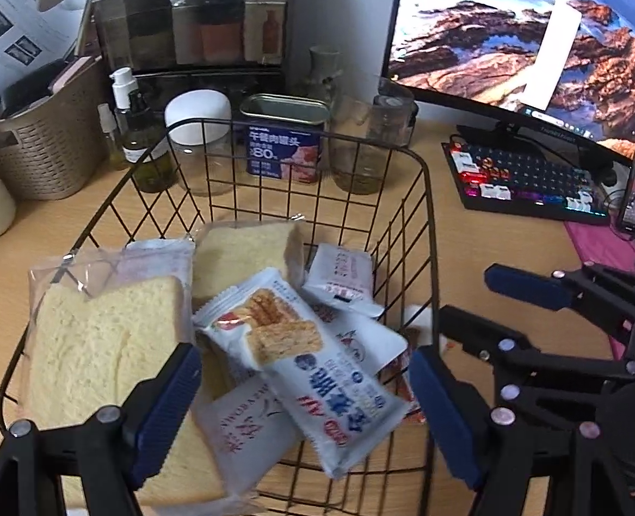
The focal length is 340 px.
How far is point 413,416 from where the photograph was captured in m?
0.236

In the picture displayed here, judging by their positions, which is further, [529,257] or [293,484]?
[529,257]

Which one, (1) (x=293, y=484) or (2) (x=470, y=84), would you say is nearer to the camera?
(1) (x=293, y=484)

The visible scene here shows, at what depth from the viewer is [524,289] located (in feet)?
0.563

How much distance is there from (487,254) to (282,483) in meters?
0.312

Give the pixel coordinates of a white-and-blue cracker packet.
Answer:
(308, 372)

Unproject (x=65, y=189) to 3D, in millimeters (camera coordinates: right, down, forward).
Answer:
(-325, -87, 336)

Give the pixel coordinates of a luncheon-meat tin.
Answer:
(289, 136)

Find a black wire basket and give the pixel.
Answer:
(422, 207)

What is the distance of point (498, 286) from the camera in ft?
0.615

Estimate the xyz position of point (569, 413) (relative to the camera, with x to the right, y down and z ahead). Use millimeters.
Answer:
(93, 57, 86)

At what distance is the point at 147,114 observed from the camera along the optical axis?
11.71 inches

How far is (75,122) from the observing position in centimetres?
30.2

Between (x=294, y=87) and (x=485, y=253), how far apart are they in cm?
35.2

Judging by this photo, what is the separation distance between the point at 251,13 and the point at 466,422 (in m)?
0.393

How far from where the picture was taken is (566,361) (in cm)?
10.3

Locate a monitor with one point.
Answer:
[553, 17]

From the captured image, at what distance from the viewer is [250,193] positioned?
37.3 centimetres

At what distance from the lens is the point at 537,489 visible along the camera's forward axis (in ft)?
0.632

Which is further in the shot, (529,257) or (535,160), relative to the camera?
(535,160)

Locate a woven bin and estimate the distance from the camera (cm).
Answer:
(47, 153), 28.1 cm

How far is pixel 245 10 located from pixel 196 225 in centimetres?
24.7
